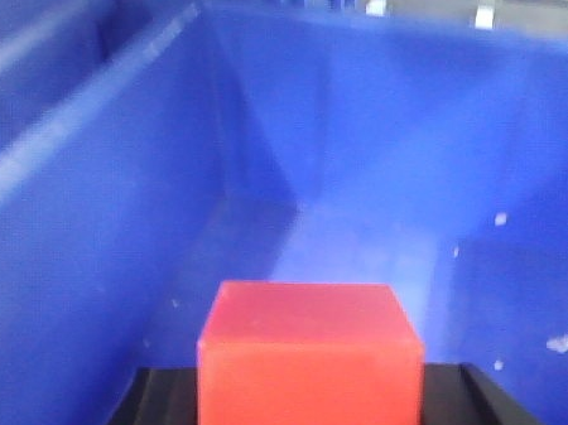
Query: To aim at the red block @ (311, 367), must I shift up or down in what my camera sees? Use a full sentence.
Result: In the wrist camera image, pointing straight at the red block @ (311, 367) requires the gripper to move up.
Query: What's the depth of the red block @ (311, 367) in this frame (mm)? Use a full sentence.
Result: From the viewpoint of this photo, the red block @ (311, 367) is 96 millimetres away.
